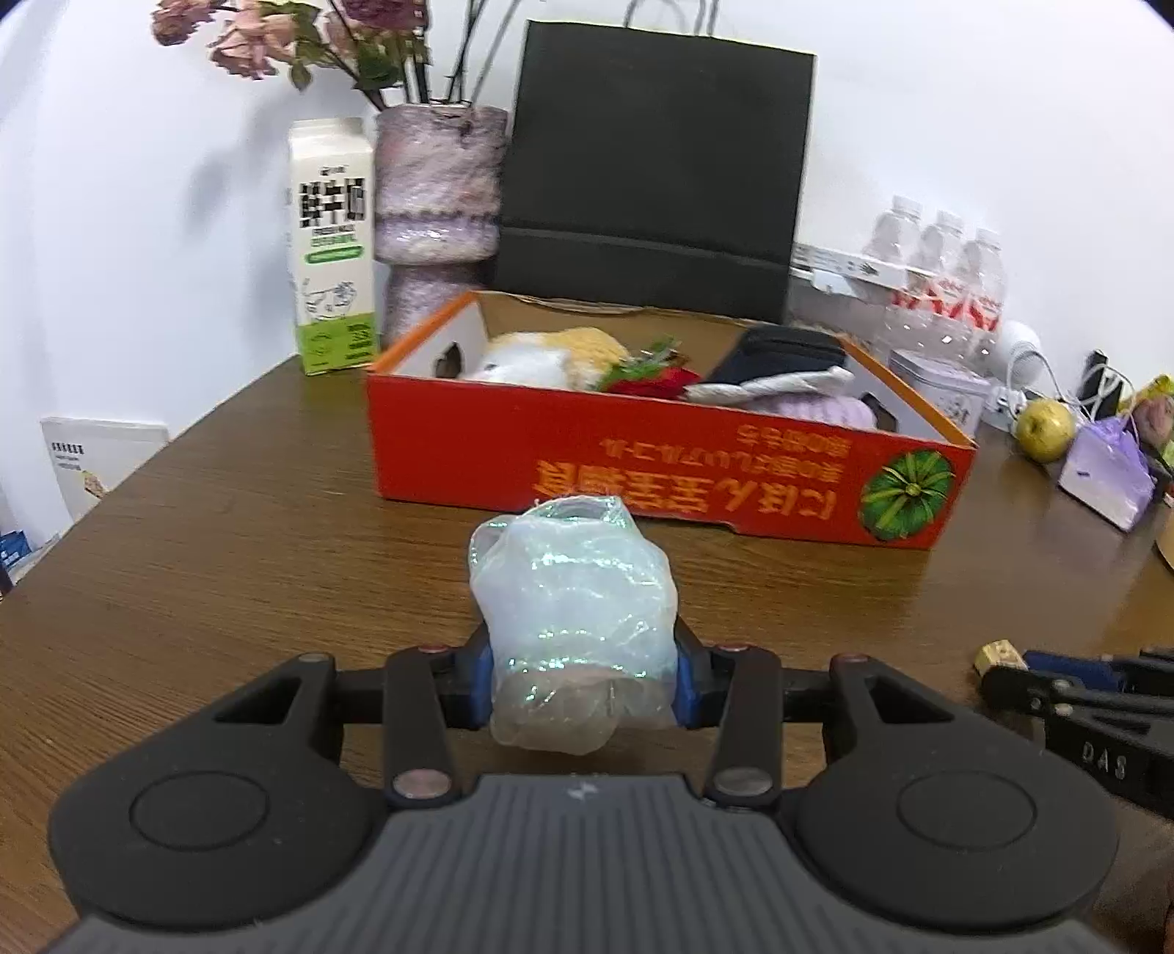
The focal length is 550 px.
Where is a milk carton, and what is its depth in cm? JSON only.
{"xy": [332, 249], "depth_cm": 39.9}
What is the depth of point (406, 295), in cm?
46.3
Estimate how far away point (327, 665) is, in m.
0.091
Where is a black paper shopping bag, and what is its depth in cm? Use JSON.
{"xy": [652, 175], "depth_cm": 40.1}
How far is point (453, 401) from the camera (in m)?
0.247
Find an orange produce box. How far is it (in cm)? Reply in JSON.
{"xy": [660, 470], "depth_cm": 26.1}
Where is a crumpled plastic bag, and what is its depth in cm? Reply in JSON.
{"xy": [577, 616], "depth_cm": 11.8}
